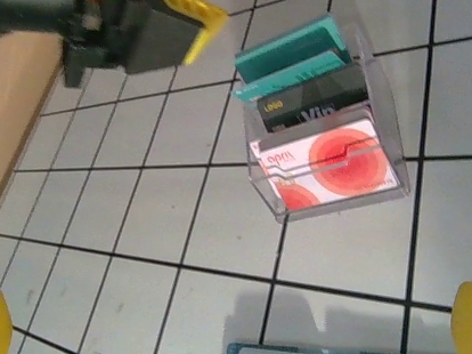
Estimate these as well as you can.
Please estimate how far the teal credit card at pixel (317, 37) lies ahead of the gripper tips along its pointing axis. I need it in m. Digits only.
0.268
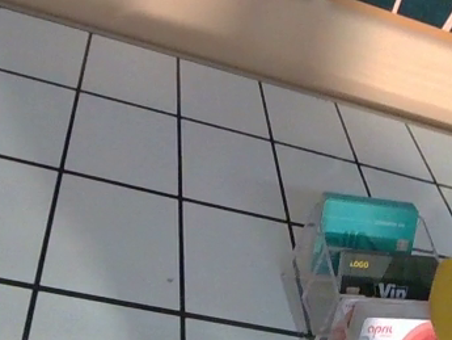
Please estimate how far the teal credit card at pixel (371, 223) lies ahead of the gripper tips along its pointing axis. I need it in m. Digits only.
0.231
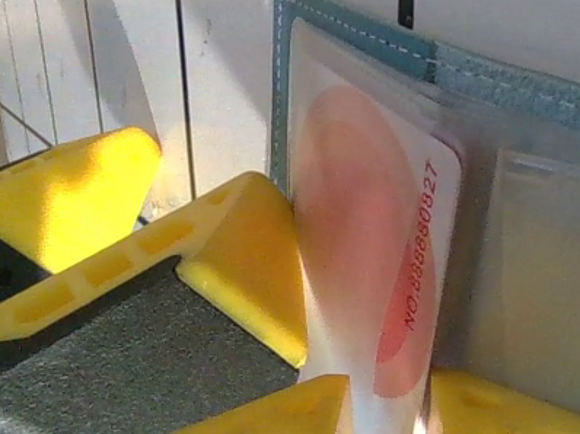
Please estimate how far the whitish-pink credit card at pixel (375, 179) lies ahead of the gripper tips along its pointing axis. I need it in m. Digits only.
0.016
